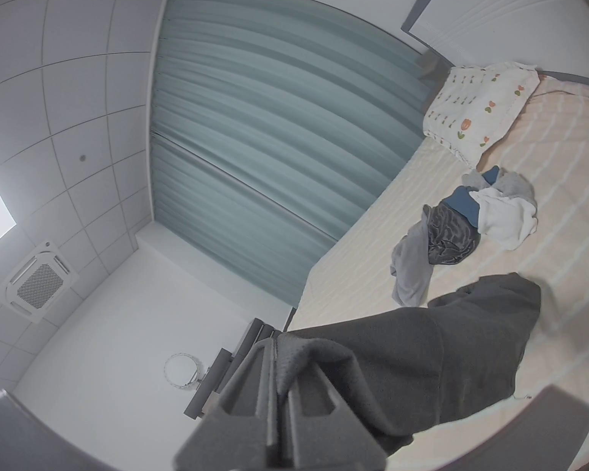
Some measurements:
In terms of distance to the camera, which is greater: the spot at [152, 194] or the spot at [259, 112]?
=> The spot at [152, 194].
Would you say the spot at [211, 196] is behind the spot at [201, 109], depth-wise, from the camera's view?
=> Yep.
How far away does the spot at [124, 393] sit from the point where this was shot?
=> 1.58 m.
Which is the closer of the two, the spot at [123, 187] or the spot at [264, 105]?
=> The spot at [264, 105].
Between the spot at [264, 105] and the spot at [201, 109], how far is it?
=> 0.67 m.
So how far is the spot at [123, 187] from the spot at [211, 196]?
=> 1.24 m.
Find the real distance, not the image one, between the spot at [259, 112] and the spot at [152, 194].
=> 2.22 m.
